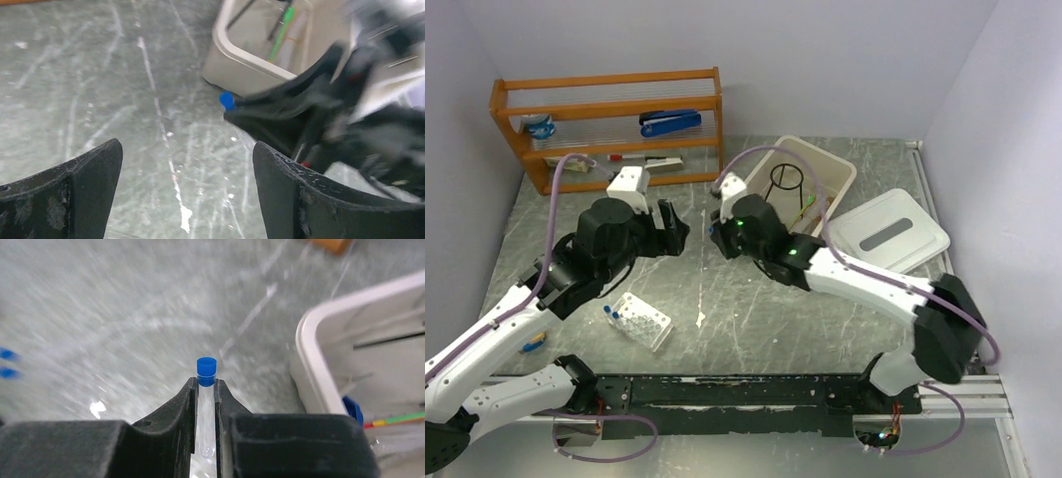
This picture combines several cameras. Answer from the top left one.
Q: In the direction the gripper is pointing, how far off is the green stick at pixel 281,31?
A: 13.7 inches
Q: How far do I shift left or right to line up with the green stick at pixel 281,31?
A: right by 6.4 inches
